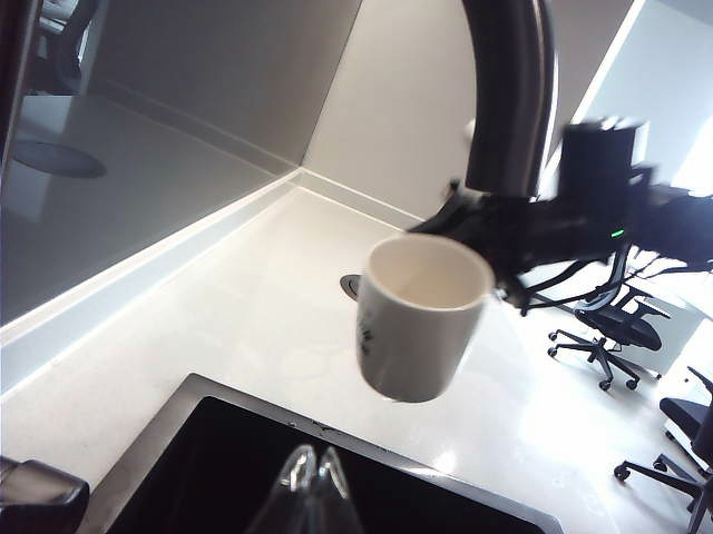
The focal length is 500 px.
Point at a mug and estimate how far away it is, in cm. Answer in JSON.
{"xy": [425, 284], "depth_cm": 37.2}
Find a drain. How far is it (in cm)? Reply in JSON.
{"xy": [350, 283], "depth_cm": 88.6}
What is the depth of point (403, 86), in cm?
125.2
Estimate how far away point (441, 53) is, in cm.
122.0
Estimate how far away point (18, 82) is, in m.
0.204
